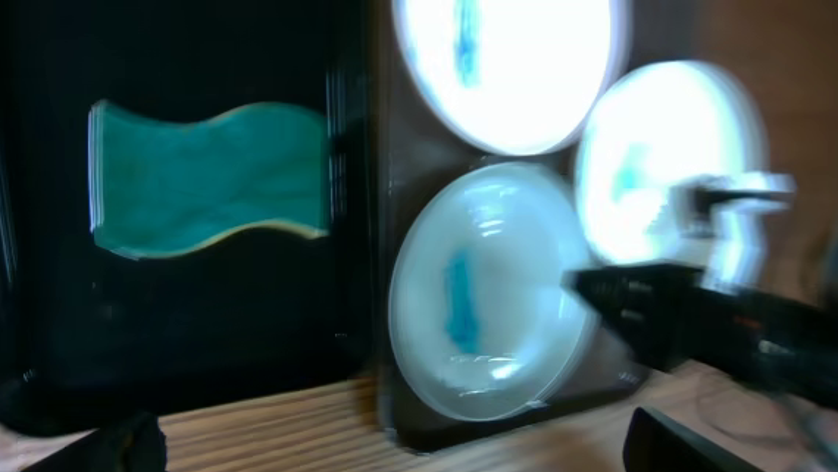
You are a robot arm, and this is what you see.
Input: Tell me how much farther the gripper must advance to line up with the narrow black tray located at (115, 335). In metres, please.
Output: about 0.140 metres
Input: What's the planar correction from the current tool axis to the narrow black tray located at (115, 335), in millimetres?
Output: left 149 millimetres and down 73 millimetres
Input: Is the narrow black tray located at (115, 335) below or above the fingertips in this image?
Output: above
